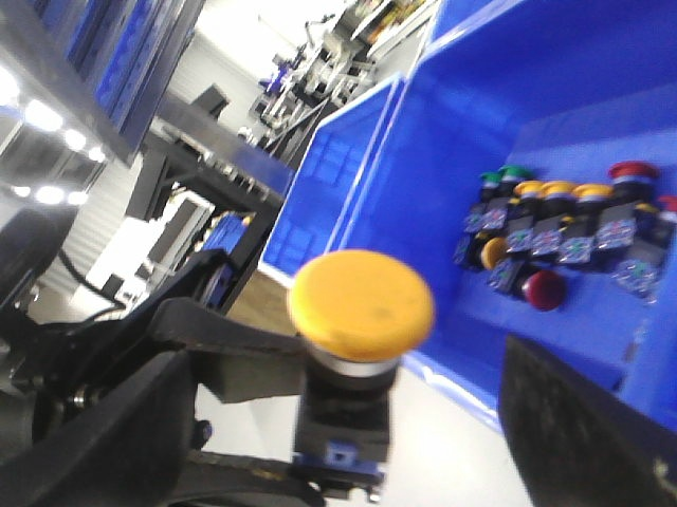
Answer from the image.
### How much distance separates the camera from the blue crate located at (476, 126)? Give it in inches.
25.7

### Distance from camera to the point at (487, 77) minus distance to the point at (360, 483): what is it? Give it in inches.
16.7

### Need depth of the point at (583, 252) from the camera. Give it in inches.
16.7

### From where this photo was taken, how far away is the point at (462, 248)? Give it in inches.
24.0

